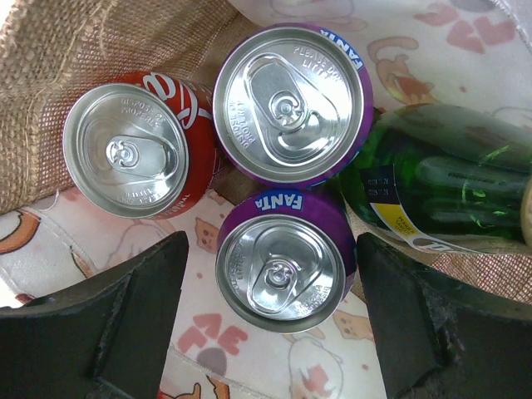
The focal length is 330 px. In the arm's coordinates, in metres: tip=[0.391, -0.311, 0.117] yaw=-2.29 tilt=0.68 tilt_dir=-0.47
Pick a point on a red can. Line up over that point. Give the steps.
Red can: at (145, 157)
Going straight down, the gripper lands at: (272, 241)
Gap right in the picture ≈ -0.046 m
Gap up in the picture ≈ 0.040 m
Picture right, in the arm's axes = (cos(yaw), sin(yaw)) = (cos(-2.29), sin(-2.29)) = (-0.659, -0.752)
Picture up, in the arm's axes = (-sin(yaw), cos(yaw)) = (0.752, -0.659)
Move = gap right * picture right + gap up * picture up = -0.046 * (-0.659, -0.752) + 0.040 * (0.752, -0.659) = (0.060, 0.008) m
Goal = tip + move = (0.391, -0.311) + (0.060, 0.008) = (0.451, -0.303) m
Length of the move = sqrt(0.060^2 + 0.008^2) = 0.061 m
Lined up before the move (within 0.02 m)? 0.061 >= 0.02, so no
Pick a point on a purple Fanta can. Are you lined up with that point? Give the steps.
Purple Fanta can: at (287, 257)
Going straight down, the gripper lands at: (272, 241)
Gap right in the picture ≈ 0.010 m
Gap up in the picture ≈ 0.002 m
Picture right, in the arm's axes = (cos(yaw), sin(yaw)) = (cos(-2.29), sin(-2.29)) = (-0.659, -0.752)
Picture up, in the arm's axes = (-sin(yaw), cos(yaw)) = (0.752, -0.659)
Move = gap right * picture right + gap up * picture up = 0.010 * (-0.659, -0.752) + 0.002 * (0.752, -0.659) = (-0.005, -0.009) m
Goal = tip + move = (0.391, -0.311) + (-0.005, -0.009) = (0.386, -0.320) m
Length of the move = sqrt((-0.005)^2 + (-0.009)^2) = 0.010 m
Lined up (within 0.02 m)? 0.010 < 0.02, so yes
